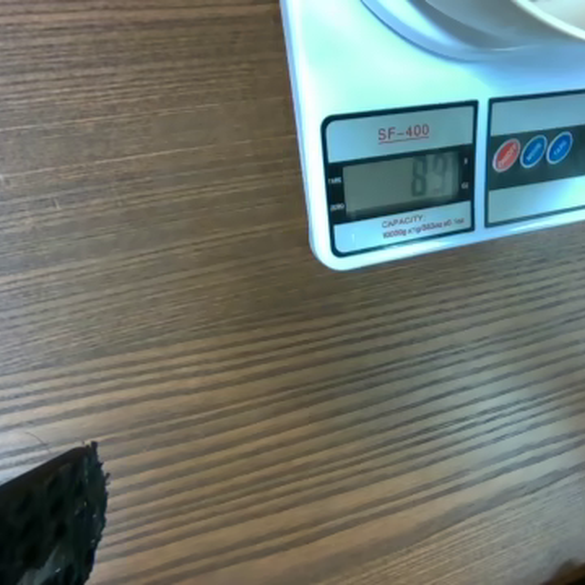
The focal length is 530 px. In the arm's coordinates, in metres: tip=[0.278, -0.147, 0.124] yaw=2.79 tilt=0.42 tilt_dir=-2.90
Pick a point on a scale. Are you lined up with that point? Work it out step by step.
Scale: pixel (455, 114)
Spot straight below the gripper: (243, 301)
Error right in the image: about 0.084 m
Error up in the image: about 0.077 m
Image right, in the arm's axes = (cos(yaw), sin(yaw)) = (cos(2.79), sin(2.79)) = (-0.939, 0.344)
Image up, in the arm's axes = (-sin(yaw), cos(yaw)) = (-0.344, -0.939)
Move = error right * image right + error up * image up = 0.084 * (-0.939, 0.344) + 0.077 * (-0.344, -0.939) = (-0.105, -0.043) m
Goal = tip + move = (0.278, -0.147) + (-0.105, -0.043) = (0.173, -0.190) m
Length of the move = sqrt((-0.105)^2 + (-0.043)^2) = 0.113 m
Lined up (within 0.02 m)? 0.113 >= 0.02, so no
